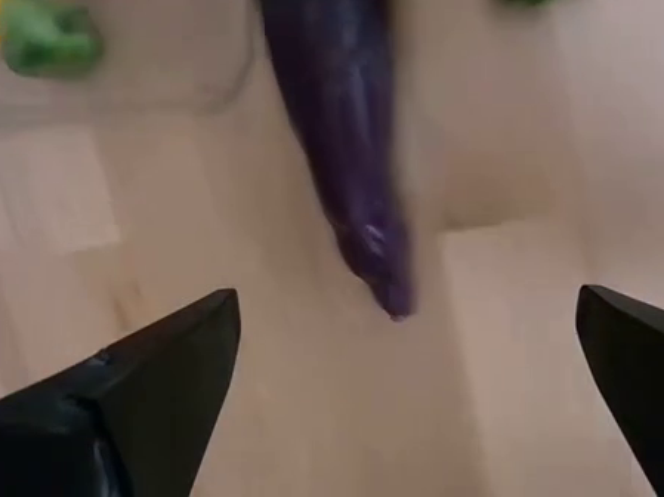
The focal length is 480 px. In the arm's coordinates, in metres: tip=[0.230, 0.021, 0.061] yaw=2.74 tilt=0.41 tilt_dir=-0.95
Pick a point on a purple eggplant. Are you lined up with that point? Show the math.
Purple eggplant: at (324, 0)
Where the gripper would land: (454, 255)
Gap right in the image ≈ -0.032 m
Gap up in the image ≈ 0.079 m
Image right, in the arm's axes = (cos(yaw), sin(yaw)) = (cos(2.74), sin(2.74)) = (-0.920, 0.391)
Image up, in the arm's axes = (-sin(yaw), cos(yaw)) = (-0.391, -0.920)
Move = gap right × image right + gap up × image up = -0.032 × (-0.920, 0.391) + 0.079 × (-0.391, -0.920) = (-0.001, -0.085) m
Goal = tip + move = (0.230, 0.021) + (-0.001, -0.085) = (0.229, -0.064) m
Distance to move = √((-0.001)² + (-0.085)²) = 0.085 m
Lined up (within 0.02 m)? 0.085 ≥ 0.02, so no
